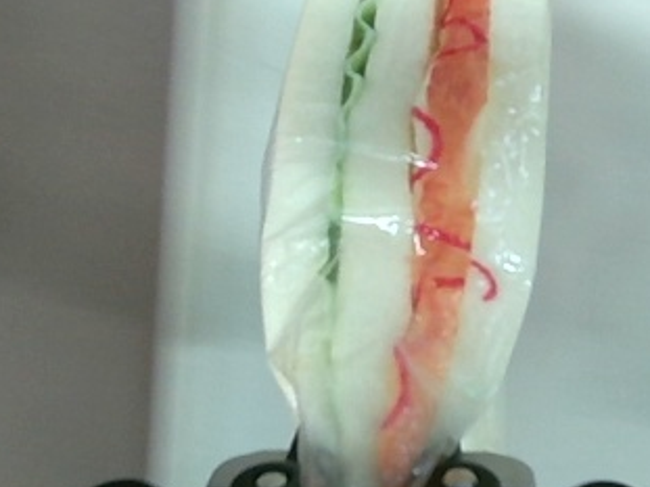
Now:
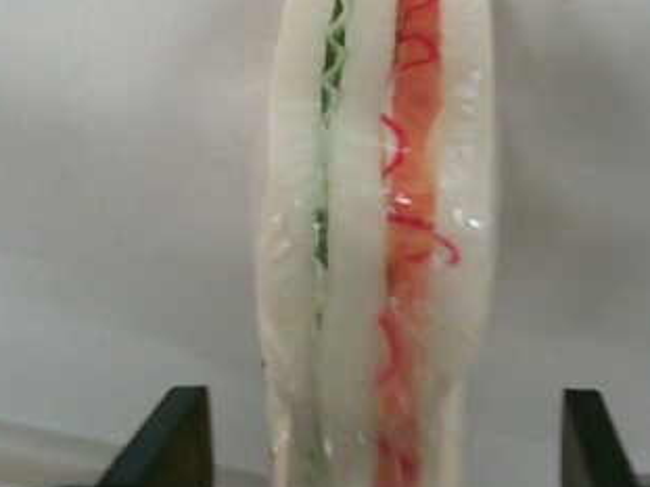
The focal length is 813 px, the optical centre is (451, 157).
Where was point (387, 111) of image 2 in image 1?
moved
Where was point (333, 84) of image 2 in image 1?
moved
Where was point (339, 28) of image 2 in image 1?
moved
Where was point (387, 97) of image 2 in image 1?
moved
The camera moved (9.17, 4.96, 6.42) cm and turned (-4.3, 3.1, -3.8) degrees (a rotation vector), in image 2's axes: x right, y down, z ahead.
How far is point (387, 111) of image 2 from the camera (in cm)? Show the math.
In image 1: it moved, so can't triangulate
Depth by eye ≈ 17.7 cm
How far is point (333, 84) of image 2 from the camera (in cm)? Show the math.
In image 1: it moved, so can't triangulate
Depth by eye ≈ 17.9 cm
